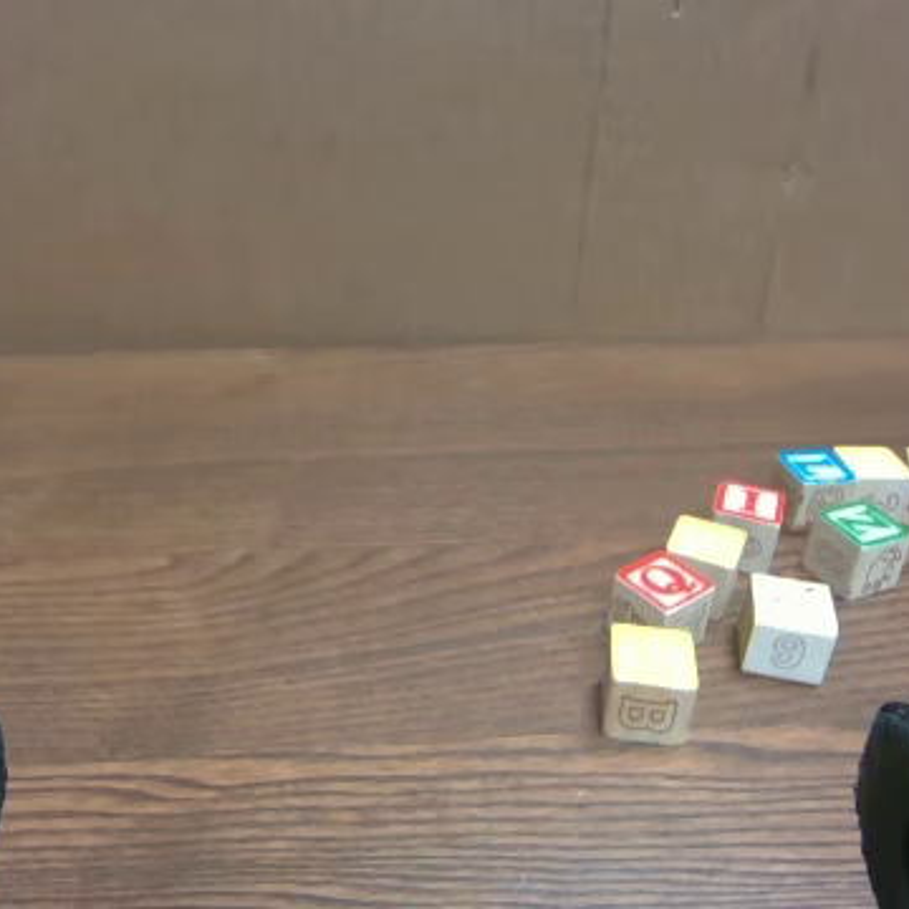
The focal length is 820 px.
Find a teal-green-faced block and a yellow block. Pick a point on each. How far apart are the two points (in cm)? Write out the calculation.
Teal-green-faced block: pixel (862, 546), depth: about 35.5 cm
Yellow block: pixel (655, 672), depth: about 29.0 cm
Difference across the image: about 11.5 cm
Depth difference = 35.5 - 29.0 = 6.5 cm
Distance = sqrt(difference across the image^2 + depth difference^2) = sqrt(11.5^2 + 6.5^2) = 13.2 cm
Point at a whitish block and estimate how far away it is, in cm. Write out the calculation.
Position in the image: (789, 627)
Edge pixels: (779, 677), (797, 580)
Span in the image = sqrt((797 - 779)^2 + (677 - 580)^2) = 99 px
Actual span: about 3.9 cm
Distance from the camera = focal length * actual span / span in the image = 820 * 3.9 / 99 = 32.3 cm
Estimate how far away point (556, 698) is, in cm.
32.0
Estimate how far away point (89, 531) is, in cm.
41.5
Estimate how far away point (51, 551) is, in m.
0.400
